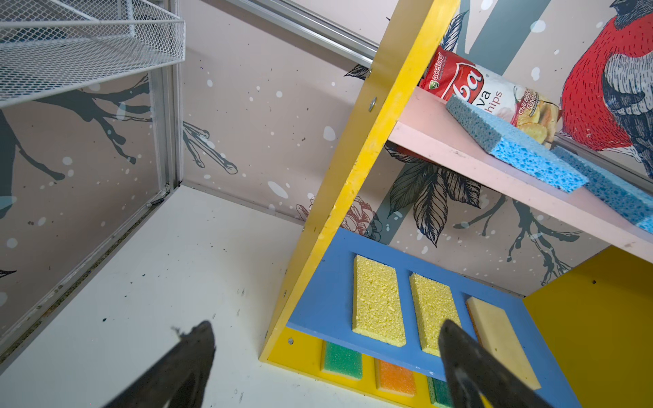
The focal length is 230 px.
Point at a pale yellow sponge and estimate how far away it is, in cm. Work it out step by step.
Position in the image: (377, 306)
Endpoints: (379, 262), (379, 340)
Apparent size = 340 − 262 = 78 px
Actual size ≈ 11.7 cm
Depth = focal length × actual size / apparent size = 230 × 11.7 / 78 = 34.5 cm
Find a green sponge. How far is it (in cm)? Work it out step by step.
Position in the image: (341, 360)
Endpoints: (322, 355), (361, 366)
Apparent size = √((361 − 322)² + (366 − 355)²) = 41 px
Actual size ≈ 7.2 cm
Depth = focal length × actual size / apparent size = 230 × 7.2 / 41 = 40.4 cm
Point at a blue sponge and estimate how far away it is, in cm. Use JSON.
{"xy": [500, 138], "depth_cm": 16.0}
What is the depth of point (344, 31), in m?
0.397
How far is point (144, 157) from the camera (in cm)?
50.6
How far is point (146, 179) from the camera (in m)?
0.541
